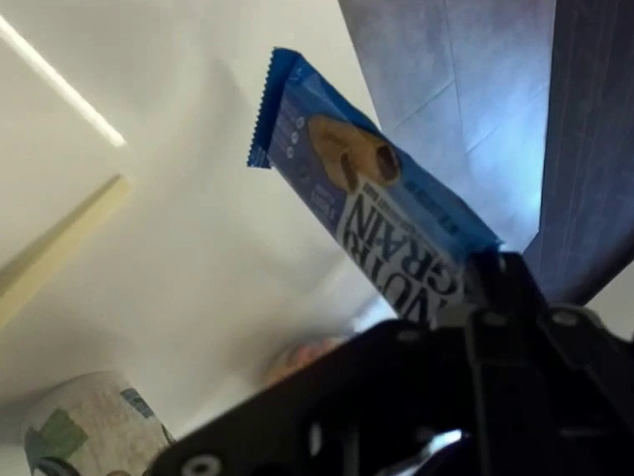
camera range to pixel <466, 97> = 1429 mm.
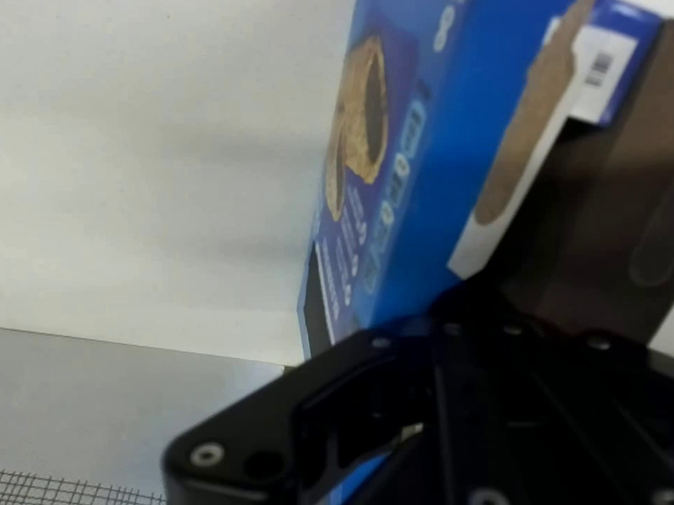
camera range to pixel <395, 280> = 134 mm.
